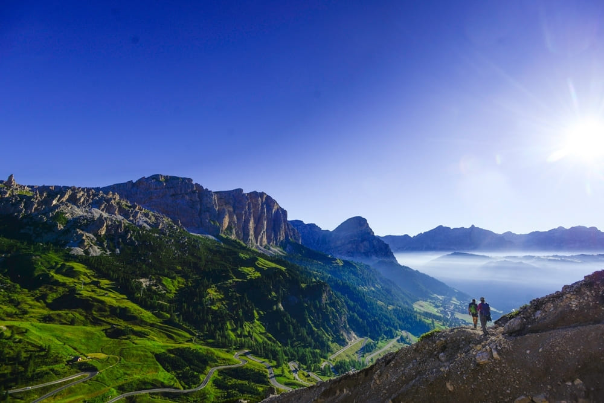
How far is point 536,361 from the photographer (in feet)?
58.0

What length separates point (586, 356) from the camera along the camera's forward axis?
16.3m

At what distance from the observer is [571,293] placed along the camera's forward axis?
2153cm

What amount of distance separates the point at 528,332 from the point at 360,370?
1676cm

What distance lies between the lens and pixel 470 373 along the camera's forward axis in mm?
19484

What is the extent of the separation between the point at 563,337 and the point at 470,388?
6553 mm

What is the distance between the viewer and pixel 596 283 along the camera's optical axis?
20.7 m

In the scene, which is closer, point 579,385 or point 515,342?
point 579,385

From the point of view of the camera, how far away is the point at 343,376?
32.2 meters

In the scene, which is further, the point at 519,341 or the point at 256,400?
the point at 256,400

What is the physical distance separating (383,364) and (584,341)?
16.3 meters

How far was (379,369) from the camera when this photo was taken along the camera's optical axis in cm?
2812

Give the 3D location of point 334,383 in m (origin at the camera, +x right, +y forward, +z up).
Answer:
(3.61, 31.61, -19.99)

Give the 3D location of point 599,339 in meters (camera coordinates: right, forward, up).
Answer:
(17.29, 16.77, -8.04)

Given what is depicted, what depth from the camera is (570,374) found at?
1606 cm

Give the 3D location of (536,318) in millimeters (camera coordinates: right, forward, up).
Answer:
(17761, 21828, -8869)

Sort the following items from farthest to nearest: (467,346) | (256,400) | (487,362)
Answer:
(256,400) > (467,346) > (487,362)

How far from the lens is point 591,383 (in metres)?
15.0

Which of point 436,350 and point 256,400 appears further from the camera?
point 256,400

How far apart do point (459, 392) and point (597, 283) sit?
12.8 meters

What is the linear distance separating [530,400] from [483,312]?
1094cm

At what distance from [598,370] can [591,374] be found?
46 cm

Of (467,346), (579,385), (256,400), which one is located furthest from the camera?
(256,400)
